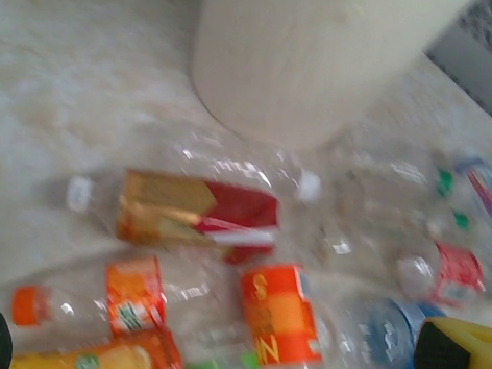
A gripper closing on the orange label at x=276, y=305 needs an opening of about 5.2 centimetres.
In camera coordinates, the orange label at x=276, y=305 has a depth of 32.2 centimetres.
